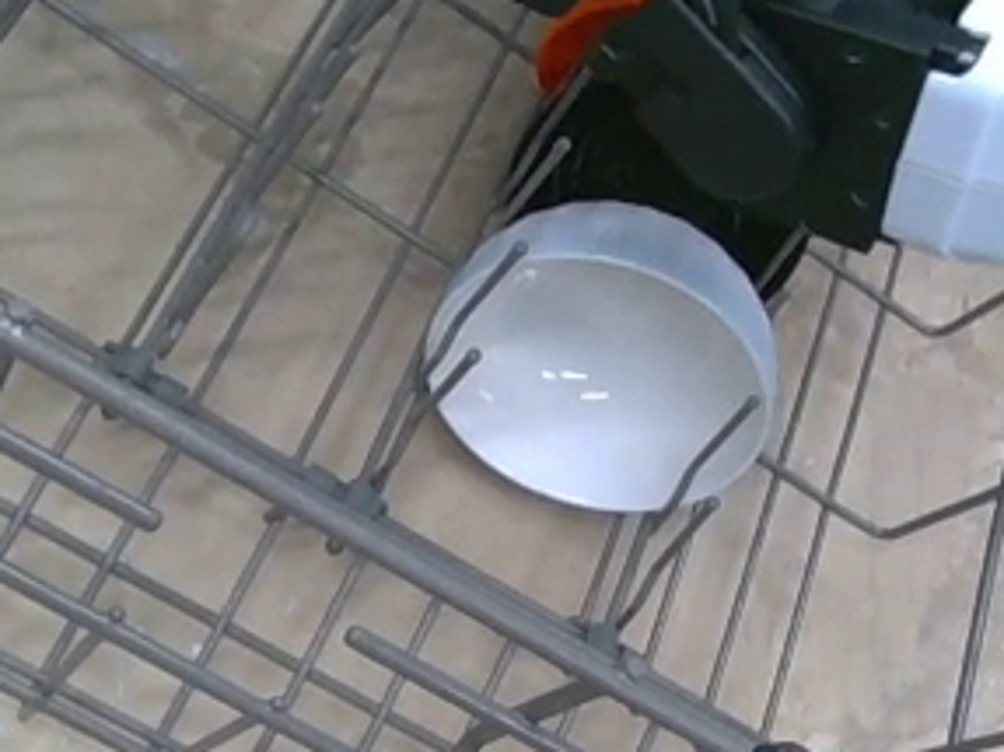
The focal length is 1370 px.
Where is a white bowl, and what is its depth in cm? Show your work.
Pixel: (627, 344)
Opposite edges: (428, 358), (774, 358)
Apparent size = 774 − 428 = 346 px
True size ≈ 11.9 cm
Depth = focal length × true size / apparent size = 1370 × 11.9 / 346 = 47.1 cm
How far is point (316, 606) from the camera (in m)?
0.478
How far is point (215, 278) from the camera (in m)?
0.495
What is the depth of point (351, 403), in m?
0.504
